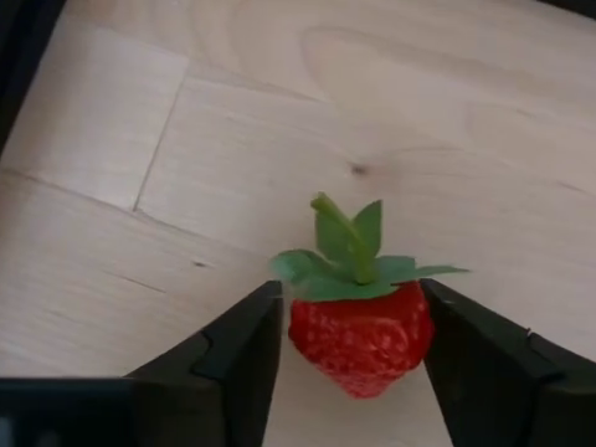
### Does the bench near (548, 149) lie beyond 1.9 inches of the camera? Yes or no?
Yes.

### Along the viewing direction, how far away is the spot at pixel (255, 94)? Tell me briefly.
Maybe 4.3 inches.

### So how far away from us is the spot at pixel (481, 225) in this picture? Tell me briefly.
Around 4.3 inches.

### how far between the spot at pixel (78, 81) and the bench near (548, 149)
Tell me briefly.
I'd say 5.2 inches.

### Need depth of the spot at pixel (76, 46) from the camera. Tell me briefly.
I'd estimate 4.3 inches.

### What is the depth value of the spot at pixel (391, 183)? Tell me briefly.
About 4.3 inches.

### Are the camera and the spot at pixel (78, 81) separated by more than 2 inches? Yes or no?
Yes.

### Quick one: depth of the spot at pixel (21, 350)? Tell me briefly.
Somewhere near 4.1 inches.

